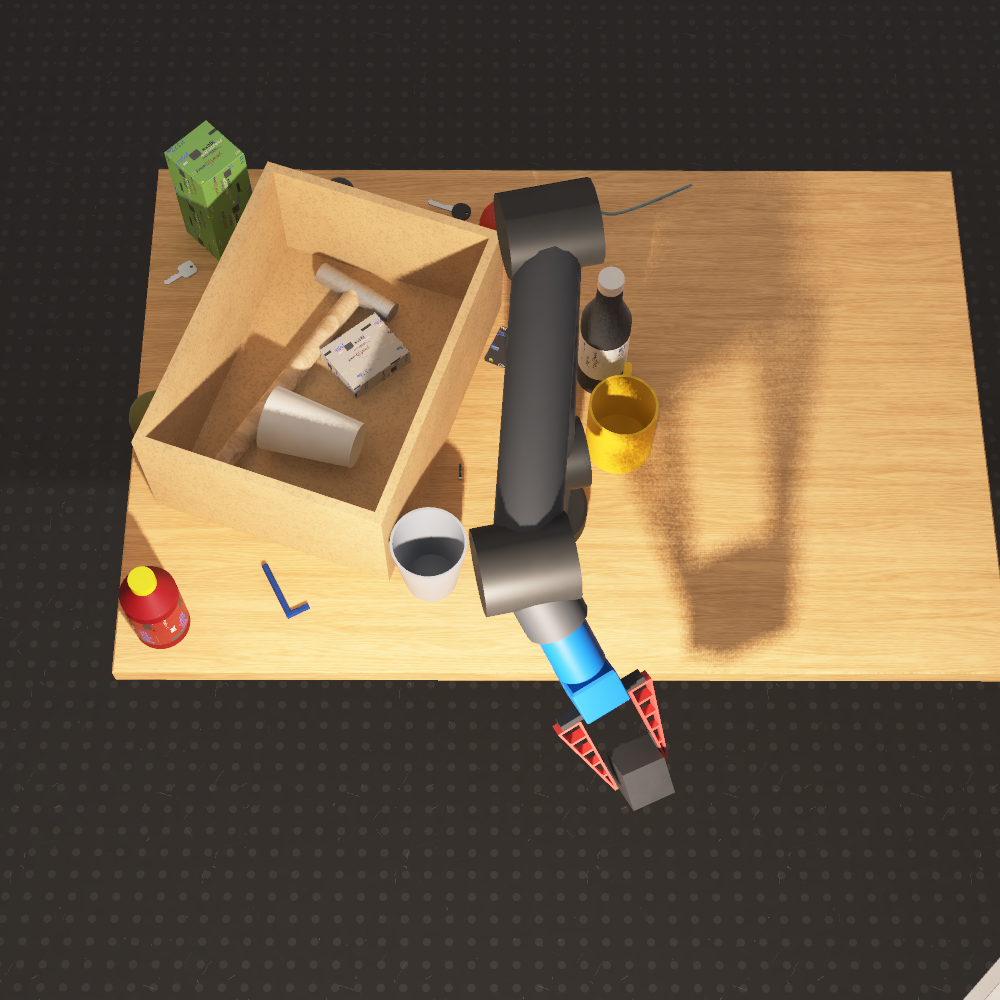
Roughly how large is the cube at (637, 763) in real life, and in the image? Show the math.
Real size ≈ 6.2 cm
Edge pixels: (628, 742), (654, 801)
Size in the image = √((654 − 628)² + (801 − 742)²) = 64 px
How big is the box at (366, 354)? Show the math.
Real size ≈ 9.0 cm
Edge pixels: (336, 375), (395, 335)
Size in the image = √((395 − 336)² + (375 − 335)²) = 71 px
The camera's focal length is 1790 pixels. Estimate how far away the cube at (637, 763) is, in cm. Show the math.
Distance from the camera = focal length × real size ÷ size in the image = 1790 × 6.2 ÷ 64 = 173.4 cm
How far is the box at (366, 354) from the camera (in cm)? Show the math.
Distance from the camera = focal length × real size ÷ size in the image = 1790 × 9.0 ÷ 71 = 226.9 cm
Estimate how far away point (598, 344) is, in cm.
211.2
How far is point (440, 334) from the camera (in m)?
2.259
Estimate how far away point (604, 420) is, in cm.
220.9
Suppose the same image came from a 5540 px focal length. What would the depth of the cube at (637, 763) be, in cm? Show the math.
Distance from the camera = focal length × real size ÷ size in the image = 5540 × 6.2 ÷ 64 = 536.7 cm
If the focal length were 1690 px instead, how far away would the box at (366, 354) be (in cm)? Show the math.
Distance from the camera = focal length × real size ÷ size in the image = 1690 × 9.0 ÷ 71 = 214.2 cm
